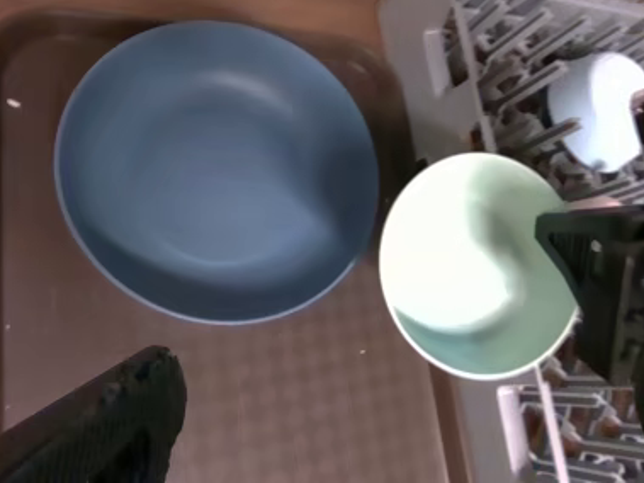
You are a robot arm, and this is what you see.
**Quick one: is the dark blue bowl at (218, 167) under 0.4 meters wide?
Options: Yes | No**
Yes

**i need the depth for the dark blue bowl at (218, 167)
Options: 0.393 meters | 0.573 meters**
0.393 meters

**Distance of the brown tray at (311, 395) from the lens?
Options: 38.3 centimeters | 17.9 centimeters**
38.3 centimeters

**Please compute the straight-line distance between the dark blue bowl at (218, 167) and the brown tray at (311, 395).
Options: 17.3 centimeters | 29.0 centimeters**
17.3 centimeters

